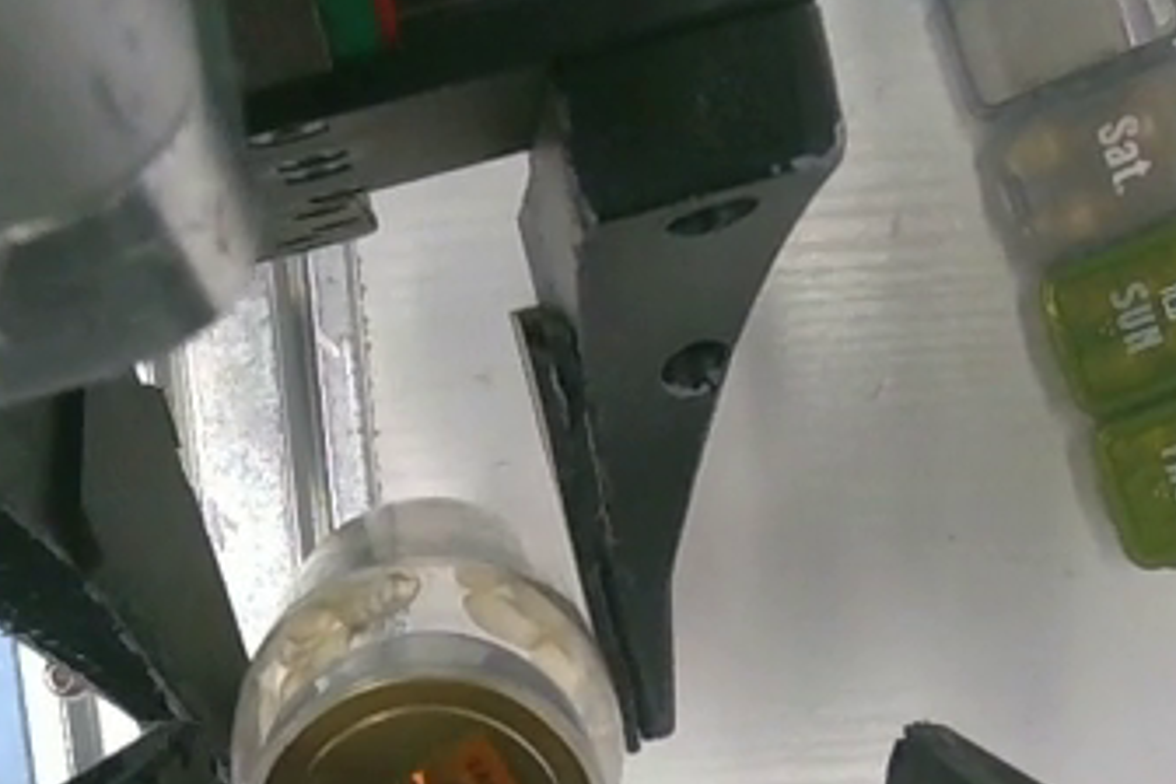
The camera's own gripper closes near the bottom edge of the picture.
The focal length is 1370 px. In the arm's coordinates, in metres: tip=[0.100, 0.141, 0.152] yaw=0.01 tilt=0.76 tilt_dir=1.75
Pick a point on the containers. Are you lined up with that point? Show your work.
Containers: at (1125, 197)
Where the gripper would land if it went straight down: (555, 752)
Gap right in the picture ≈ 0.082 m
Gap up in the picture ≈ 0.073 m
Picture right, in the arm's axes = (cos(yaw), sin(yaw)) = (cos(0.01), sin(0.01)) = (1.000, 0.010)
Picture up, in the arm's axes = (-sin(yaw), cos(yaw)) = (-0.010, 1.000)
Move = gap right × picture right + gap up × picture up = 0.082 × (1.000, 0.010) + 0.073 × (-0.010, 1.000) = (0.081, 0.074) m
Goal = tip + move = (0.100, 0.141) + (0.081, 0.074) = (0.181, 0.215) m
Length of the move = √(0.081² + 0.074²) = 0.110 m
Lined up (within 0.02 m)? 0.110 ≥ 0.02, so no
